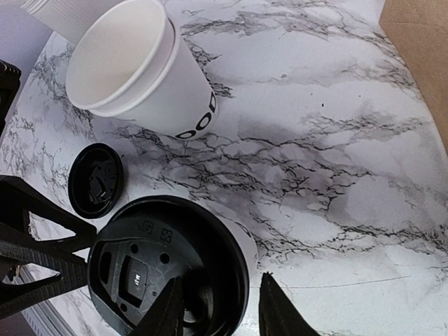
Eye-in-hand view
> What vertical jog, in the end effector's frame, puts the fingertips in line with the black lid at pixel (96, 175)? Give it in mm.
44 mm down
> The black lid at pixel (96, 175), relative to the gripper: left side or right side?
left
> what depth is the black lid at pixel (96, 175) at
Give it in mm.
about 278 mm
